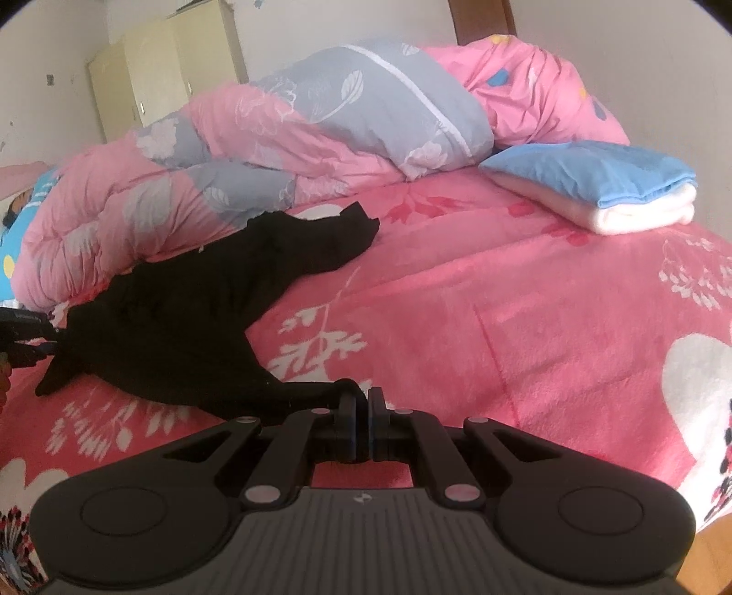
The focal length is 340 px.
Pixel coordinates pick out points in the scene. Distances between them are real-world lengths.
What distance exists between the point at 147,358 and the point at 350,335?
16.2 cm

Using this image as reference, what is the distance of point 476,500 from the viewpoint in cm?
5.5

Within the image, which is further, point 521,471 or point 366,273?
point 366,273

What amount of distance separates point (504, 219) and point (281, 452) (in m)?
0.39

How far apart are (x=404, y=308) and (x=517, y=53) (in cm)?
55.5

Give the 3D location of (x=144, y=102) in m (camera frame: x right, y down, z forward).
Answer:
(-1.306, -1.269, 1.468)

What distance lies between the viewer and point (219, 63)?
4.881 ft

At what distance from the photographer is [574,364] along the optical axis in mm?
181

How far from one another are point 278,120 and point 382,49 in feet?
0.67

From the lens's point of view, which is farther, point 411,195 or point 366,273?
point 411,195

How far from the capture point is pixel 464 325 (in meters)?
0.23

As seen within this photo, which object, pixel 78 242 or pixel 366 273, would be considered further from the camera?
pixel 78 242

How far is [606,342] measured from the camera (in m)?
0.19

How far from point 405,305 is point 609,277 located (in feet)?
0.61

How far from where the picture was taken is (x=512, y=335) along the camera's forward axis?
8.46 inches

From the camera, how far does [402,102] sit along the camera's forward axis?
455 mm

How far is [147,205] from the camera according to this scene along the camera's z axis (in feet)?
1.52

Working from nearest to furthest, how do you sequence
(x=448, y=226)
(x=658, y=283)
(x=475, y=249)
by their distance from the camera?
(x=658, y=283) → (x=475, y=249) → (x=448, y=226)

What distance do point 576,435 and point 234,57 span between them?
2287 millimetres

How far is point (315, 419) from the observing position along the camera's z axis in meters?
0.09

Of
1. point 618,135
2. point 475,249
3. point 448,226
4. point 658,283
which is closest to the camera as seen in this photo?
point 658,283

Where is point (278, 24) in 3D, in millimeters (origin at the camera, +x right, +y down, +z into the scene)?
(-561, -1936, 1641)

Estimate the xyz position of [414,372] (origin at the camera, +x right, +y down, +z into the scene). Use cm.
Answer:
(3.1, 3.5, 20.7)
